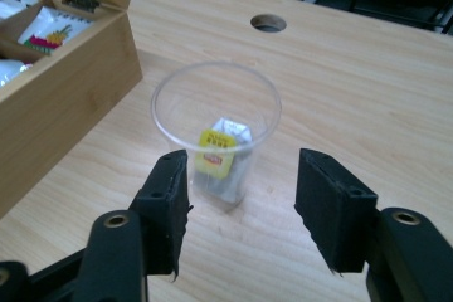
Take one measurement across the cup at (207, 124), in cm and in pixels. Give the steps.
Real size ≈ 6.4 cm
Opposite edges: (152, 99), (258, 147)
Apparent size = √((258 − 152)² + (147 − 99)²) = 116 px
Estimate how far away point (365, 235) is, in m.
0.072
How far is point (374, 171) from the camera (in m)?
0.236
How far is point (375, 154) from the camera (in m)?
0.248
